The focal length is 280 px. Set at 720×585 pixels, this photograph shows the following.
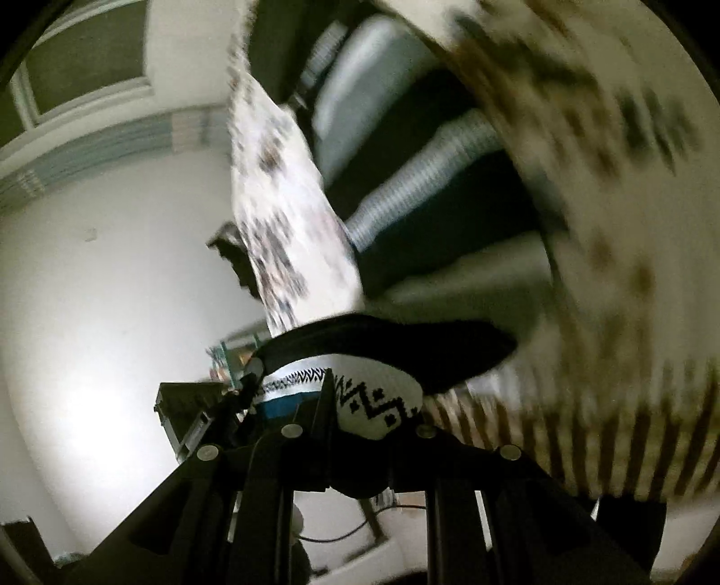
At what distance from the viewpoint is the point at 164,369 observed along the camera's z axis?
5.169ft

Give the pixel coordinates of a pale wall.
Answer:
(113, 270)

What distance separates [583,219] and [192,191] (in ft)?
7.689

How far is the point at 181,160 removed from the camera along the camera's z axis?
5.626 ft

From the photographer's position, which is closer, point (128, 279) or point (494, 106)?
point (494, 106)

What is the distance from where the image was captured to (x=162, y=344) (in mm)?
1595

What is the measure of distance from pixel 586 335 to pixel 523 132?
0.151 m

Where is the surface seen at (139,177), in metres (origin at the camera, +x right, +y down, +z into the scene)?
(-1.728, -1.033, 1.526)

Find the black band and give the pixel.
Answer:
[386,347]

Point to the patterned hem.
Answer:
(377, 401)

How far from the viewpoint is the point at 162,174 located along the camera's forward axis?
1.632m

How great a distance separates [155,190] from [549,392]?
2.452 m

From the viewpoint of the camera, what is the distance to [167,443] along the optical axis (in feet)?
4.881

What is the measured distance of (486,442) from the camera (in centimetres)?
24.0

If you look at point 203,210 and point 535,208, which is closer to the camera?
point 535,208

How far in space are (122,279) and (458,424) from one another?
7.239 ft

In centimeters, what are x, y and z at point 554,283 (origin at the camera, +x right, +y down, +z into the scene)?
(14.4, -1.6, 16.0)

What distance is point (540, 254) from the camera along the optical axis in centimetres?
16.0

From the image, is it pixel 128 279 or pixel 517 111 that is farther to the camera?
pixel 128 279

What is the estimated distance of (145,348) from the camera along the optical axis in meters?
1.530
